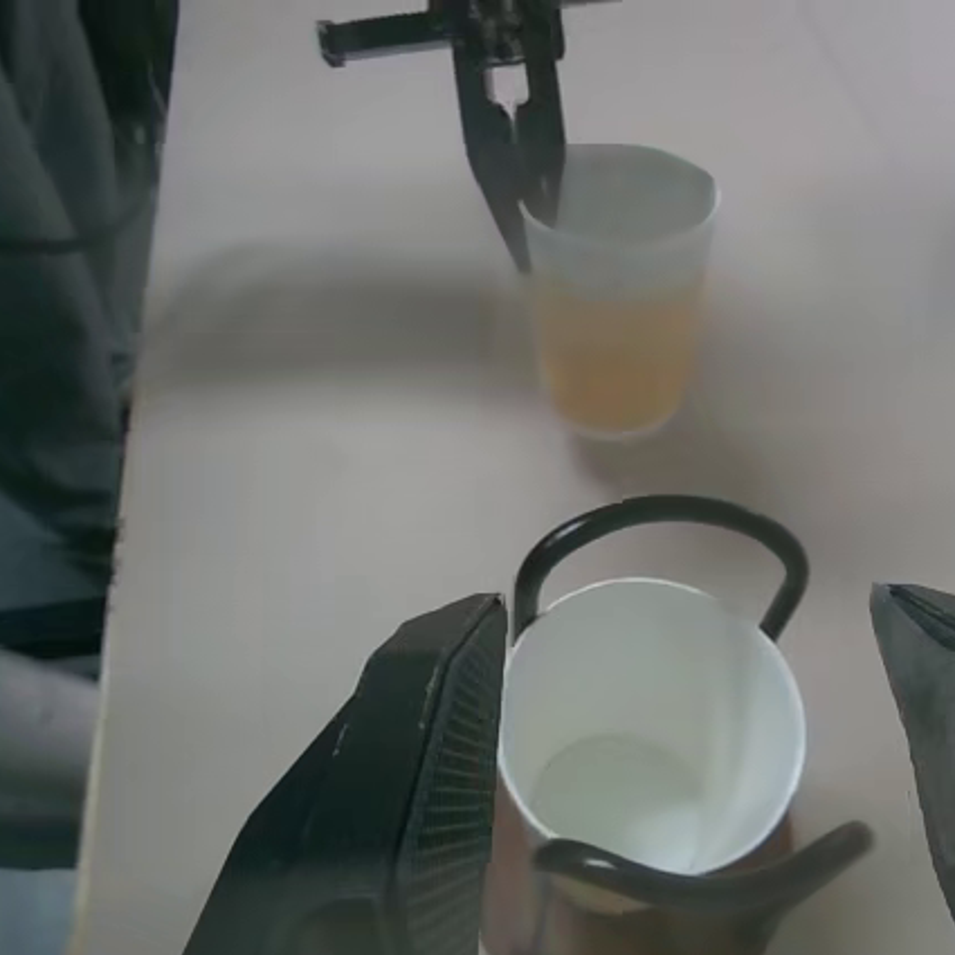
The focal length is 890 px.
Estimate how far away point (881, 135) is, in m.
0.529
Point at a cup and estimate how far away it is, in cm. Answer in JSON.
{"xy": [619, 259], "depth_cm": 29.5}
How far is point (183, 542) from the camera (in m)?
0.324
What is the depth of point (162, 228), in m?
0.420
